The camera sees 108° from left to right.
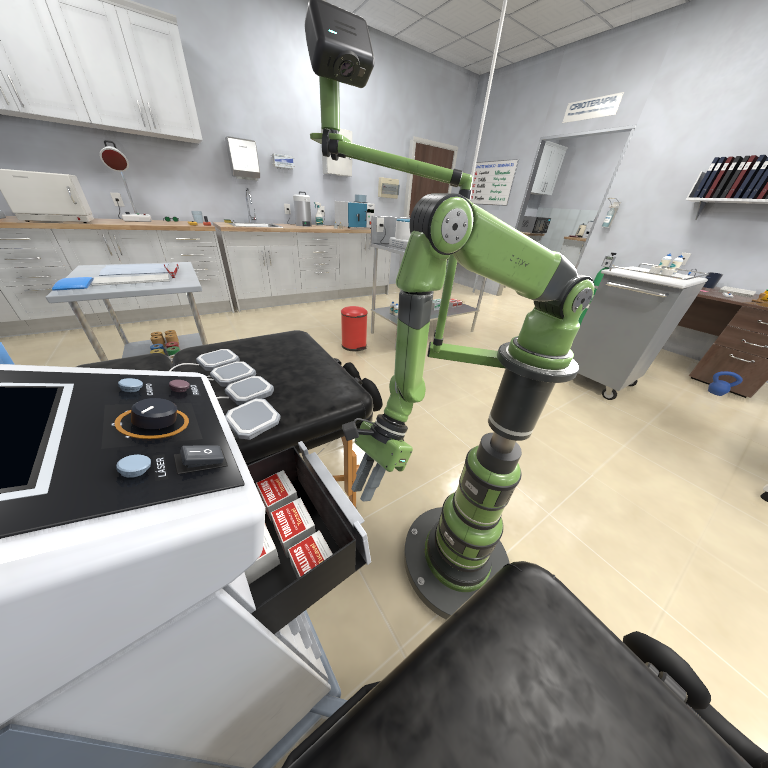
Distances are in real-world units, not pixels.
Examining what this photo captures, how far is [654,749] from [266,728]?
0.651m

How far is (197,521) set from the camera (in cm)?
22.7

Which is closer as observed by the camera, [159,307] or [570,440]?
[570,440]

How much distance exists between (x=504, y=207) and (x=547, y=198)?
2.755 metres

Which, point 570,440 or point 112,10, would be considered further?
point 112,10

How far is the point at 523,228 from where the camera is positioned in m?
5.669

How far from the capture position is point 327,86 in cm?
45.4

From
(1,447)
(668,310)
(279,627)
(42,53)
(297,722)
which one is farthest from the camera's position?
(42,53)

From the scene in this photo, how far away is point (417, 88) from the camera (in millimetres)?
3787

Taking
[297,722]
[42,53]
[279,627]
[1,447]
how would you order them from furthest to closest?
1. [42,53]
2. [297,722]
3. [279,627]
4. [1,447]

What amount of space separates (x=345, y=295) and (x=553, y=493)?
357.9 cm

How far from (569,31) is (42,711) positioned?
5.494 m

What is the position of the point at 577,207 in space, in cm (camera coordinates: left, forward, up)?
(-396.2, 568.4, 361.4)

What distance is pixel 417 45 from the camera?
3.522 m

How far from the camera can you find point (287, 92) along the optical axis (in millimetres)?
3096

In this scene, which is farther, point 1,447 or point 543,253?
point 543,253

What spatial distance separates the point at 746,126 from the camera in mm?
2434

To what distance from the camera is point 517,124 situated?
12.816ft

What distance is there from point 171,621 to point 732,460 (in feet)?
9.275

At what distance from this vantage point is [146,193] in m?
2.878

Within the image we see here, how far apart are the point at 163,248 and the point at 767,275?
18.645ft

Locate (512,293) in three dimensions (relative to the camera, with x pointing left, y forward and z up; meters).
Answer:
(-2.345, 5.066, 1.652)

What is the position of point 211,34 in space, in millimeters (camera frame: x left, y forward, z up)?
(1627, 2618, 3297)
